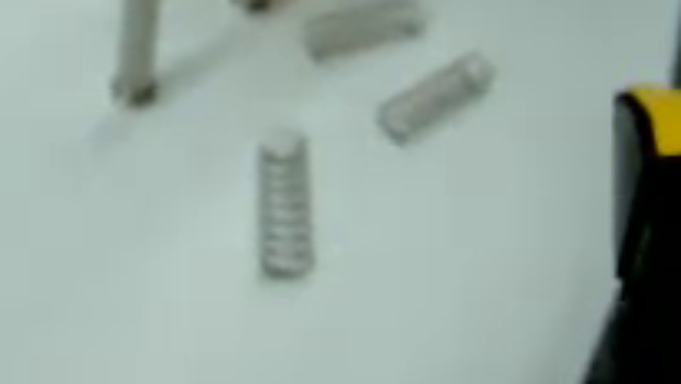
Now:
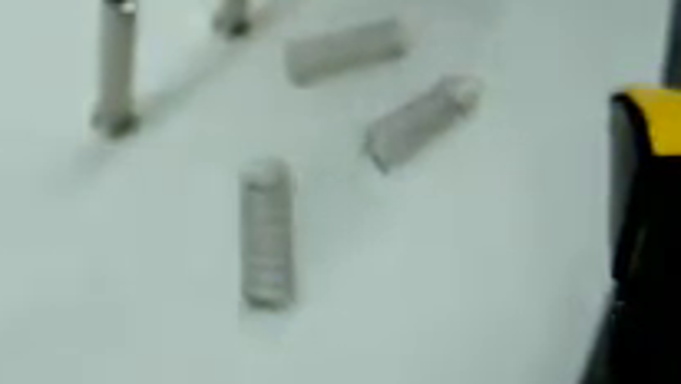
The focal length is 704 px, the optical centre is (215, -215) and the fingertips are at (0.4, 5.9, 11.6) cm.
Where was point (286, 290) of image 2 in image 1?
[305, 260]
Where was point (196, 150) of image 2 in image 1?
[214, 122]
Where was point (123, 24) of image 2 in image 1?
out of view
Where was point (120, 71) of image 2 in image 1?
[142, 39]
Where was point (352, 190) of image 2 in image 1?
[368, 162]
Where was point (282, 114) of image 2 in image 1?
[300, 87]
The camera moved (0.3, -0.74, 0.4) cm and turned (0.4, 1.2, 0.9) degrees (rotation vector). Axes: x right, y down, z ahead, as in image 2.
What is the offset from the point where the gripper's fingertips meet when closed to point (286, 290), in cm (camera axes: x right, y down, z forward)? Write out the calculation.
Same point in image 1: (305, 260)
Lens distortion: too large to triangulate
Estimated depth ≈ 16.8 cm
Right of the camera ≈ 2.1 cm
Down from the camera ≈ 14.9 cm
From the fingertips = (right, down, depth) - fingertips = (2.1, 14.9, 16.8) - (0.4, 5.9, 11.6) = (1.7, 9.0, 5.2) cm
Would the fingertips close on that exact spot? no
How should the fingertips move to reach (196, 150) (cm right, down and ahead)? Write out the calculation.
Same point in image 1: (214, 122)
Lens distortion: too large to triangulate
Estimated depth ≈ 22.1 cm
Right of the camera ≈ -0.7 cm
Down from the camera ≈ 12.7 cm
From the fingertips = (right, down, depth) - fingertips = (-0.7, 12.7, 22.1) - (0.4, 5.9, 11.6) = (-1.1, 6.8, 10.5) cm
Would the fingertips close on that exact spot? no
